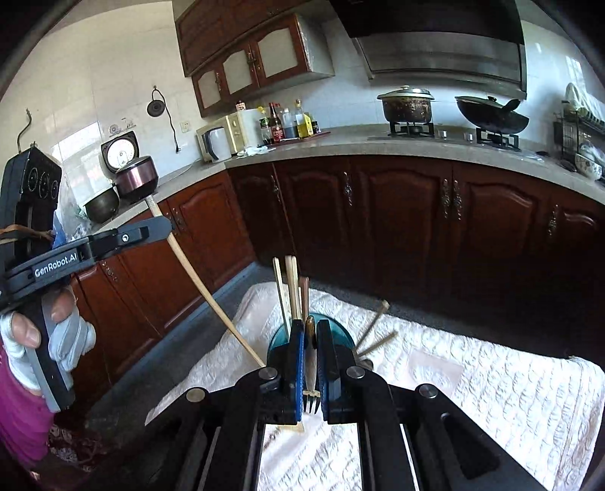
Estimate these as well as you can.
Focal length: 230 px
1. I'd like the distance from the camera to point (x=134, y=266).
0.952 metres from the camera.
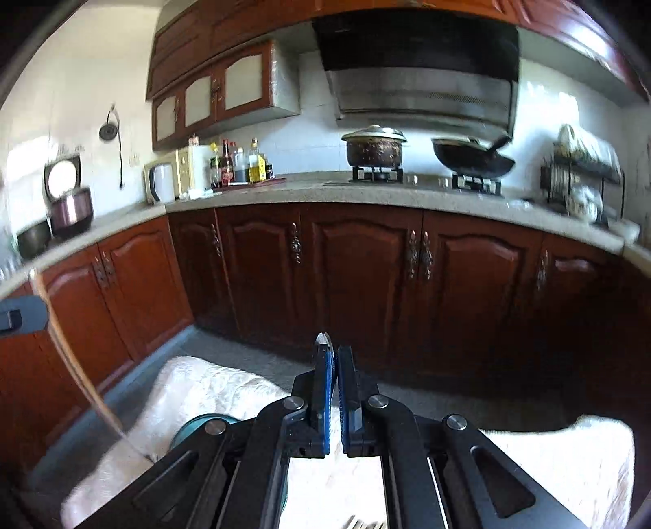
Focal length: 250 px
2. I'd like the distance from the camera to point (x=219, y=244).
1.016 metres from the camera.
